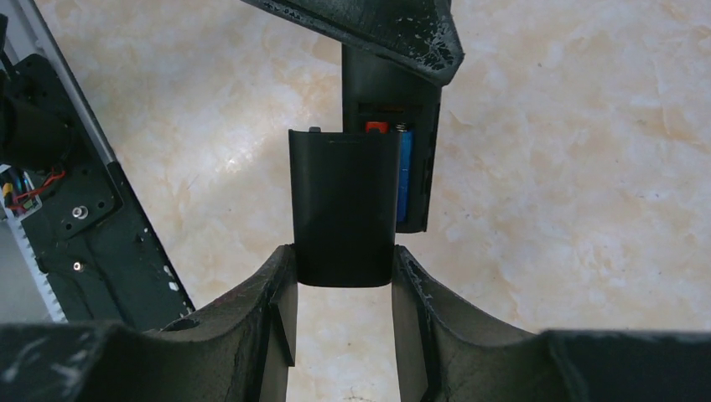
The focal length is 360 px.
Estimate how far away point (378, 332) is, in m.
0.325
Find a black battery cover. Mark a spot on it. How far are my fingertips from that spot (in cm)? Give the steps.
Where the fingertips would meet: at (346, 253), depth ≈ 14.9 cm
Black battery cover: at (345, 201), depth ≈ 13.4 cm
Ahead = object depth − fingertip depth = 13.4 − 14.9 = -1.5 cm
Right of the fingertips ≈ 0.0 cm
Down from the fingertips ≈ -2.1 cm
Straight-line distance = √(ahead² + right² + down²) = √((-1.5)² + 0.0² + (-2.1)²) = 2.6 cm
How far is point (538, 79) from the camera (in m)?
0.330
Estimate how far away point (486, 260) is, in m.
0.320
